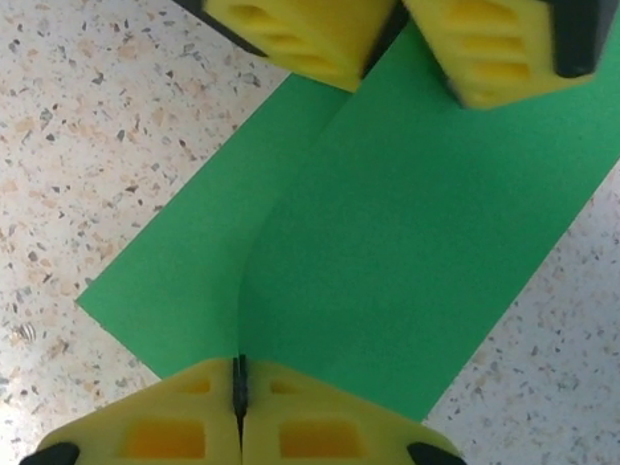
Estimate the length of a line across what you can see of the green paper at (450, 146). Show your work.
Real size ≈ 5.8 cm
Endpoints: (365, 82), (564, 231)
Apparent size = sqrt((564 - 365)^2 + (231 - 82)^2) = 249 px
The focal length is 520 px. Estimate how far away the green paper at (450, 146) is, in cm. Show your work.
Distance = focal length * real size / apparent size = 520 * 5.8 / 249 = 12.1 cm
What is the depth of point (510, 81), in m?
0.093
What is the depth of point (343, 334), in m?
0.111
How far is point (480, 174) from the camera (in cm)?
11.7
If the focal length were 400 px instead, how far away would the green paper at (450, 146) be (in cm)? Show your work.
Distance = focal length * real size / apparent size = 400 * 5.8 / 249 = 9.3 cm
